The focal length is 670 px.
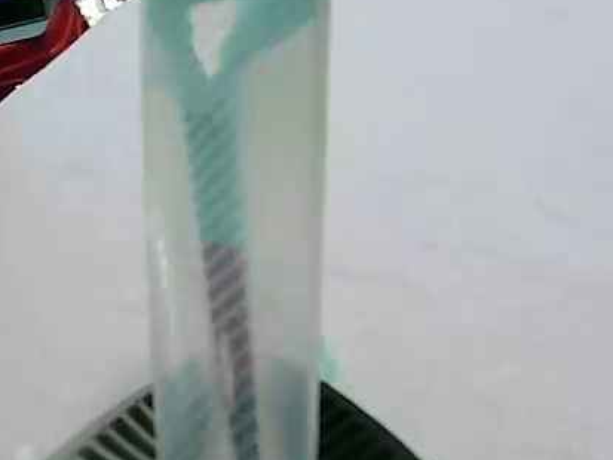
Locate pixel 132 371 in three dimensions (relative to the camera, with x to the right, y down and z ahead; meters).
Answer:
(-0.081, 0.066, 0.308)

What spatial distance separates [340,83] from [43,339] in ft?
0.759

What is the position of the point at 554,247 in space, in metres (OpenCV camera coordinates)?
(0.110, 0.008, 0.307)

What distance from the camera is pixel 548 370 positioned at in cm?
27.0

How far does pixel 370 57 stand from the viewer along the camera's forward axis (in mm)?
435

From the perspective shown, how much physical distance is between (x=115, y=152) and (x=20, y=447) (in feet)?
0.651

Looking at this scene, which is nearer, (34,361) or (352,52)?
(34,361)

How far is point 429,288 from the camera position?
307 mm

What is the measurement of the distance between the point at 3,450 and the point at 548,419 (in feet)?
0.762

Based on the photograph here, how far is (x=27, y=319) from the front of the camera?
1.133 ft

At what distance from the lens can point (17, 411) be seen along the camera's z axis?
0.307 m

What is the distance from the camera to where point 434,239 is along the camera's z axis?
32.5 cm

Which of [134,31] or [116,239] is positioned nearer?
[116,239]

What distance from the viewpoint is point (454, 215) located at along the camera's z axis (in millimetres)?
332

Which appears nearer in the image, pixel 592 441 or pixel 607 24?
pixel 592 441

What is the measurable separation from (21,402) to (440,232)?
0.216 meters

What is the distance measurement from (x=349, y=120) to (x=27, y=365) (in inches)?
8.74

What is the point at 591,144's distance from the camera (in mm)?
344

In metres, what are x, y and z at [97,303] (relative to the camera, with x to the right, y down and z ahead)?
(-0.109, 0.038, 0.342)

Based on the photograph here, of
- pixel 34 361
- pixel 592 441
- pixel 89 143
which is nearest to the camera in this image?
pixel 592 441

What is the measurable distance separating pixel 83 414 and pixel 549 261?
0.219 meters

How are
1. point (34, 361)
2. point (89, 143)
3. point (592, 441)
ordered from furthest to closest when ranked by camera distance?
point (89, 143) > point (34, 361) > point (592, 441)

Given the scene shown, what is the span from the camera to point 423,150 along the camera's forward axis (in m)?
0.366
